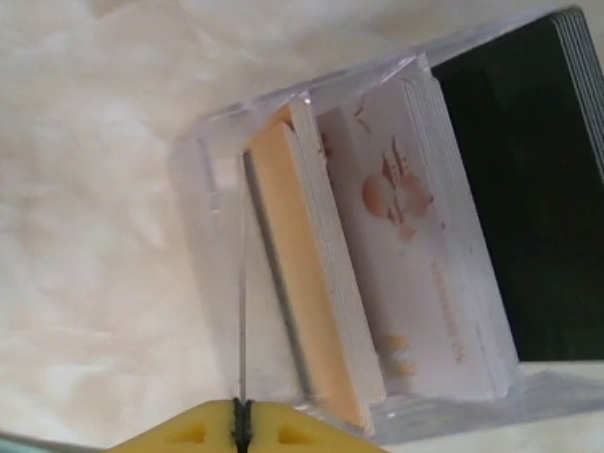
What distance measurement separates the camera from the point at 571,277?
16.5cm

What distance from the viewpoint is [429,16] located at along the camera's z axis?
230 millimetres

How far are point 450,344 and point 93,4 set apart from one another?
0.18m

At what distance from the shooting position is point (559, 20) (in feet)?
0.51

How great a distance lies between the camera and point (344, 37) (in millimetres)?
230

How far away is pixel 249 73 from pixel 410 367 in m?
0.12

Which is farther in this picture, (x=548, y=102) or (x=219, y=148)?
(x=219, y=148)

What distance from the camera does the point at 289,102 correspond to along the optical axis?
17.2cm

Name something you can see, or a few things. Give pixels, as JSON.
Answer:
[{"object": "clear plastic box", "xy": [418, 240]}]

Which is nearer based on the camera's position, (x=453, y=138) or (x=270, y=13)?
(x=453, y=138)

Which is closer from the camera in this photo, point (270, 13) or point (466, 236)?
point (466, 236)

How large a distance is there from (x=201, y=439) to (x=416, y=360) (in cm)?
11.2

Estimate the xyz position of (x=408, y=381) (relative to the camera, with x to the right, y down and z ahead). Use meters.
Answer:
(0.030, 0.044, 0.186)

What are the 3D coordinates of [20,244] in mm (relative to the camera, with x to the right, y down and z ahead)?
(-106, 7, 230)

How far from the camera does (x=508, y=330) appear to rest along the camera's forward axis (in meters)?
0.17

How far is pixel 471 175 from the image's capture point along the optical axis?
0.578 feet

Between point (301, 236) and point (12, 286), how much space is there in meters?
0.12

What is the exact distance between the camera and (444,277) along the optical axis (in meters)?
0.17
